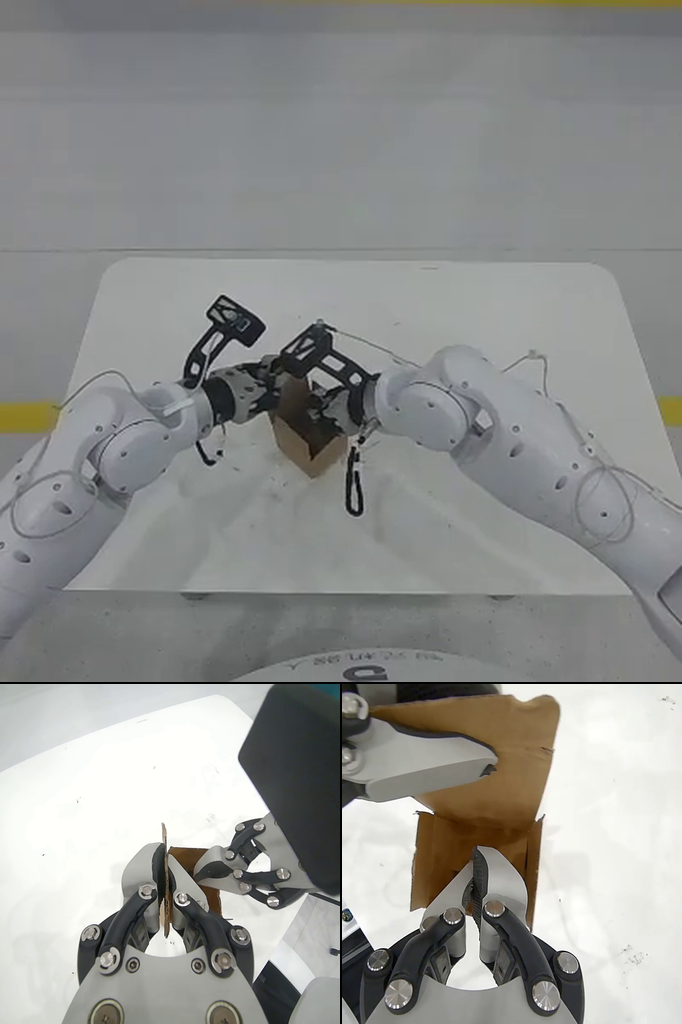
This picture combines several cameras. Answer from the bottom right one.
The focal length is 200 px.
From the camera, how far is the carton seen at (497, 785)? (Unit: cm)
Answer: 9.9 cm
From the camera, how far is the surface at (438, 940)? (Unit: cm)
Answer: 7.0 cm
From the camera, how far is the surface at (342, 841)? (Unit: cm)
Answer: 25.5 cm
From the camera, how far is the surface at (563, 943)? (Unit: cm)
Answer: 23.5 cm
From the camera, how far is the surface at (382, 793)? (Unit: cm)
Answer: 6.2 cm
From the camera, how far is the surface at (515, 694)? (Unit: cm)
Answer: 22.7 cm
